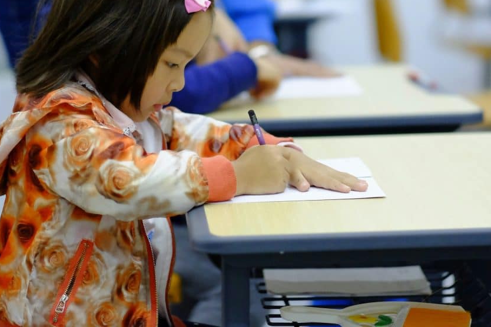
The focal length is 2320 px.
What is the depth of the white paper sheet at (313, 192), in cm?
280.3
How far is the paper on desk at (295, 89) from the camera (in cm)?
346.5
